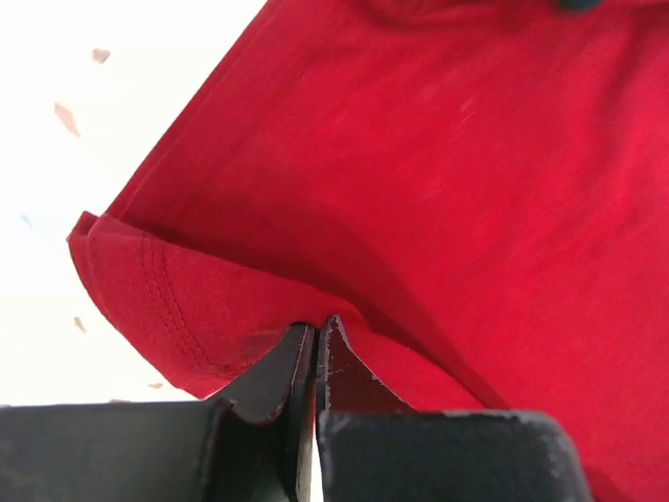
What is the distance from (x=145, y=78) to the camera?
7.17 inches

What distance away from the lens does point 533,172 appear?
20.5cm

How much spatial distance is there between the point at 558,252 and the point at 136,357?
238 mm

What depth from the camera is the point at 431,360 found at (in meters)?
0.228

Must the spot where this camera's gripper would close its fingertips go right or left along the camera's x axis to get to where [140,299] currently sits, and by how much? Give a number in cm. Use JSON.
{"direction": "left", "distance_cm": 7.5}

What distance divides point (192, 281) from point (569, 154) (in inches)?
7.43

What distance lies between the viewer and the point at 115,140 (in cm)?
18.9

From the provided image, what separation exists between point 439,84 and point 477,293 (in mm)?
109

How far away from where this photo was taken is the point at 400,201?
205mm

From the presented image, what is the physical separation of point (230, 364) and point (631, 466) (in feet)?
0.836

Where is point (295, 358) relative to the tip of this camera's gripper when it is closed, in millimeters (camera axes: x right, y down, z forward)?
(-3, 1, -50)

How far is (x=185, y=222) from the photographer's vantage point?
0.197 meters

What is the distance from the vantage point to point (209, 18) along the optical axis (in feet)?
0.578

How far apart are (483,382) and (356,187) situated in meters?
0.134

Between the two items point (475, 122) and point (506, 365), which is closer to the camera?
point (475, 122)

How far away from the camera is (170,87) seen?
18.4 centimetres

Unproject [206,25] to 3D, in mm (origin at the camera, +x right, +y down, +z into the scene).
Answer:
(-59, -100, 177)

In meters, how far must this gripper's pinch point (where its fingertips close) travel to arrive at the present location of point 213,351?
0.053

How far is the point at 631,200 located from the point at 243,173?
0.199m

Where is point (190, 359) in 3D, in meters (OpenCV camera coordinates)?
(-0.064, 0.045, 0.174)

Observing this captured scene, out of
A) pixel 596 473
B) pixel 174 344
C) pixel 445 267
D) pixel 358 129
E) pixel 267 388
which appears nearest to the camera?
pixel 267 388

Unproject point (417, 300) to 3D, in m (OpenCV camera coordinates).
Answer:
(0.041, 0.025, 0.218)

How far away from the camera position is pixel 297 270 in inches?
8.26

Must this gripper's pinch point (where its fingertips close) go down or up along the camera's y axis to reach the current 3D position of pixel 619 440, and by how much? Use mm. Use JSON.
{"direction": "down", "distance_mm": 90}

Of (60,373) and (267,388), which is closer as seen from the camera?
(267,388)

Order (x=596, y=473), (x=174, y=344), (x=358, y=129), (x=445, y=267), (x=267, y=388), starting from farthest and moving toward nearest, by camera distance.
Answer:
(x=596, y=473), (x=445, y=267), (x=358, y=129), (x=174, y=344), (x=267, y=388)
